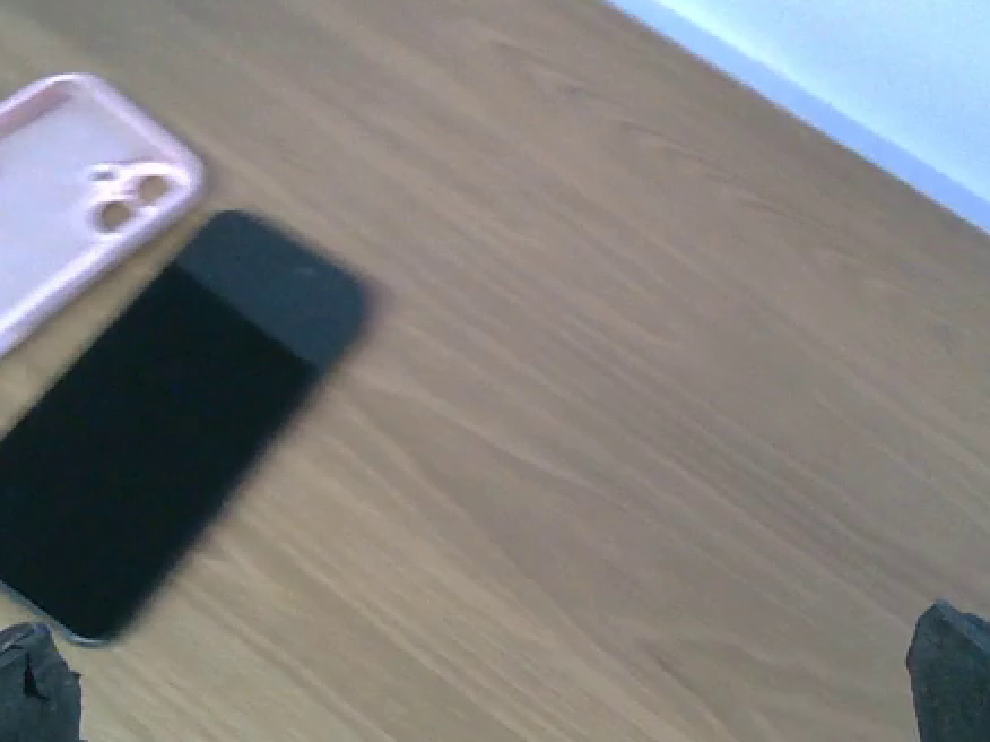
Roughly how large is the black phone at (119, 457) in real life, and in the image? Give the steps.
Actual span ≈ 14.5 cm
Endpoints: (11, 592), (295, 240)
Apparent span = √((295 − 11)² + (592 − 240)²) = 452 px
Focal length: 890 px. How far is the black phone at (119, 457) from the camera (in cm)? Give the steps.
Depth = focal length × actual span ÷ apparent span = 890 × 14.5 ÷ 452 = 28.6 cm
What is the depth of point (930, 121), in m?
0.401
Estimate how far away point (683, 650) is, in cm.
28.6
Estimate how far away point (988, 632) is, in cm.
8.3
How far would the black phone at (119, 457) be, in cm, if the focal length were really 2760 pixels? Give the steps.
Depth = focal length × actual span ÷ apparent span = 2760 × 14.5 ÷ 452 = 88.5 cm
